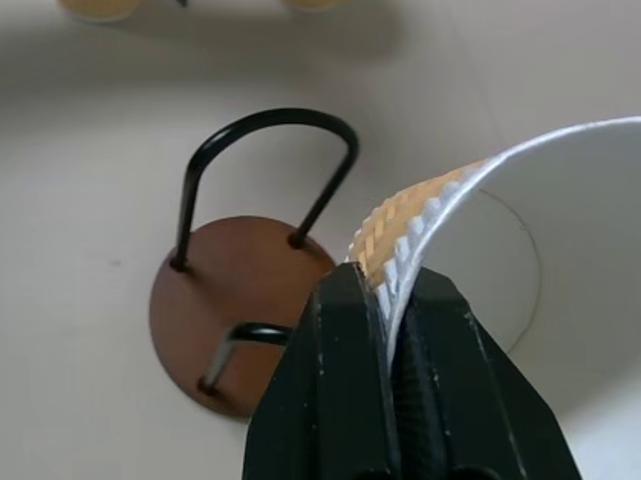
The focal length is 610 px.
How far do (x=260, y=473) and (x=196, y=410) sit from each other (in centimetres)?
25.1

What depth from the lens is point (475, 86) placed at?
16.87 inches

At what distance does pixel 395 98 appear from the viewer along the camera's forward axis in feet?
1.326

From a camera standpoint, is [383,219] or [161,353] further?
[161,353]

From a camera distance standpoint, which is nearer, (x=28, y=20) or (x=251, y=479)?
(x=251, y=479)

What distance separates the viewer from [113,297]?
0.306m

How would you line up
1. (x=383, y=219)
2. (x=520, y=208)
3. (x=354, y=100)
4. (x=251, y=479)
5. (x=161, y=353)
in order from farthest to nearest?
(x=354, y=100), (x=161, y=353), (x=520, y=208), (x=383, y=219), (x=251, y=479)

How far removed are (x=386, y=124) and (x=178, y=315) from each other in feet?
0.604

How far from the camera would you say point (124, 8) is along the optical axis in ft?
1.189

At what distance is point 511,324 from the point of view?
6.31 inches

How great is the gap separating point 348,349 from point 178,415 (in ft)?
0.818

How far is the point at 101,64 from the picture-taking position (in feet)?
1.149

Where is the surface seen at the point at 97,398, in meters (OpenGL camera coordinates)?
(-0.107, -0.076, -0.288)

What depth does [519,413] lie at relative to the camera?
0.065m

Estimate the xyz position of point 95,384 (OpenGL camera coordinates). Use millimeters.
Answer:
(-109, -70, -290)

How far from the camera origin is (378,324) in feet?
0.245

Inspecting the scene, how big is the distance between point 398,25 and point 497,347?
0.396 meters

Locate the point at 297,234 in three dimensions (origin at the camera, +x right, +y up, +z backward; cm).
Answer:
(-1.3, 0.3, -32.9)

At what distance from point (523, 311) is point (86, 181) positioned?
248mm

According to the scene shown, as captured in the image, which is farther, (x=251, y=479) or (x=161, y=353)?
(x=161, y=353)

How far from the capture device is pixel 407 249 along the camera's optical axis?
0.075m

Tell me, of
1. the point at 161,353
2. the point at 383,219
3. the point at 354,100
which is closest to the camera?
the point at 383,219

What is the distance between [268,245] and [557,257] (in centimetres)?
20.5
